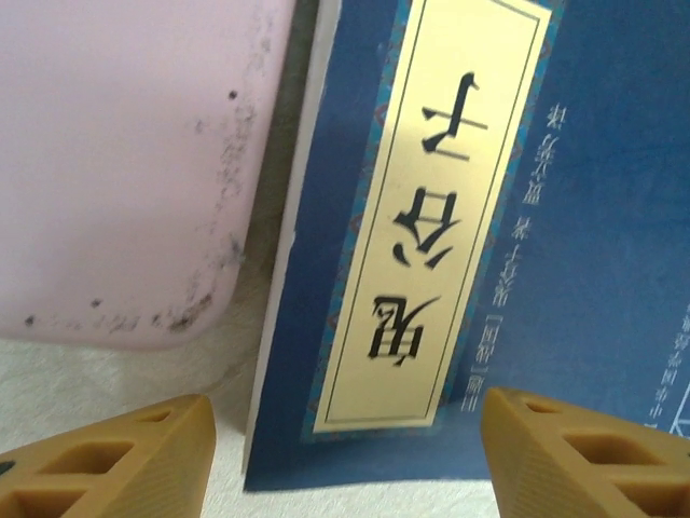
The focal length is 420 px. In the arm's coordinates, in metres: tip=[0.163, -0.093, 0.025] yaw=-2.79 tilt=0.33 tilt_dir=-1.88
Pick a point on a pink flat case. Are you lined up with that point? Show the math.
Pink flat case: at (129, 151)
Going straight down, the gripper lands at: (344, 409)
Gap right in the image ≈ -0.038 m
Gap up in the image ≈ 0.056 m
Image right, in the arm's axes = (cos(yaw), sin(yaw)) = (cos(-2.79), sin(-2.79)) = (-0.939, -0.344)
Image up, in the arm's axes = (-sin(yaw), cos(yaw)) = (0.344, -0.939)
Move = gap right · image right + gap up · image up = -0.038 · (-0.939, -0.344) + 0.056 · (0.344, -0.939) = (0.055, -0.040) m
New position = tip + move = (0.163, -0.093) + (0.055, -0.040) = (0.218, -0.133) m
Distance to move = √(0.055² + (-0.040)²) = 0.068 m
Lined up (within 0.02 m)? 0.068 ≥ 0.02, so no
